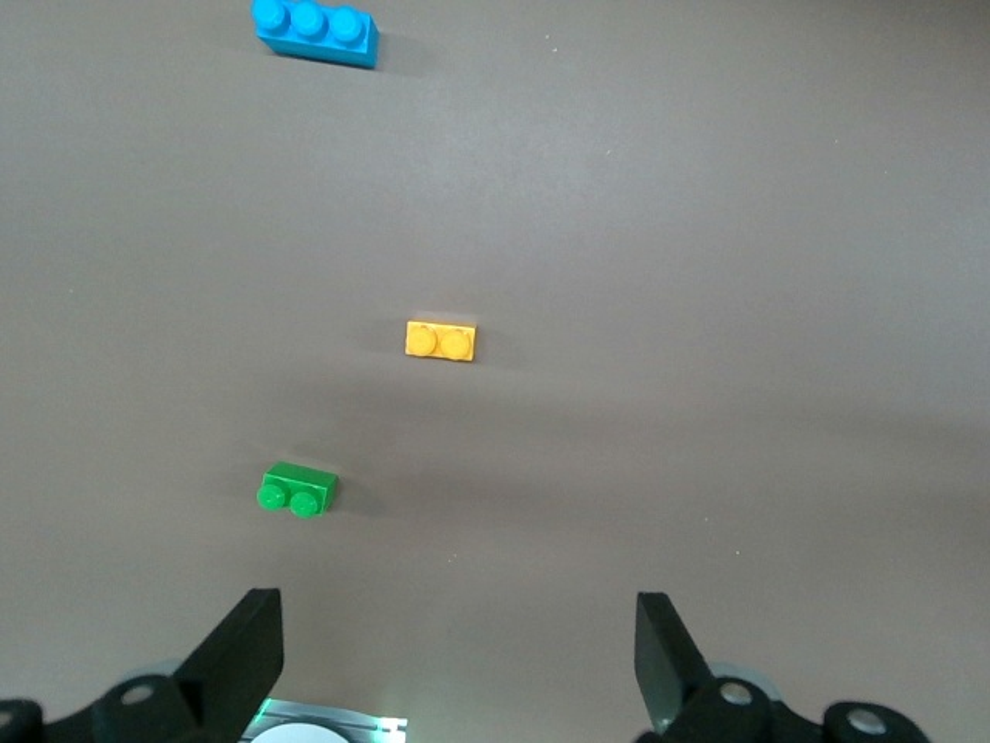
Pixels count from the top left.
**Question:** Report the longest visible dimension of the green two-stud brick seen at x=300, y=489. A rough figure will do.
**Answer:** 68 millimetres

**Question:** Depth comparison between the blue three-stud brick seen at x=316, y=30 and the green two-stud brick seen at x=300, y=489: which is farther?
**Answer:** the green two-stud brick

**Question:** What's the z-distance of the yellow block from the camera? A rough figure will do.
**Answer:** 541 millimetres

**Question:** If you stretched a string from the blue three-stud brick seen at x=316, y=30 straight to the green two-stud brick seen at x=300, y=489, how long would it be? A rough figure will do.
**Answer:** 404 millimetres

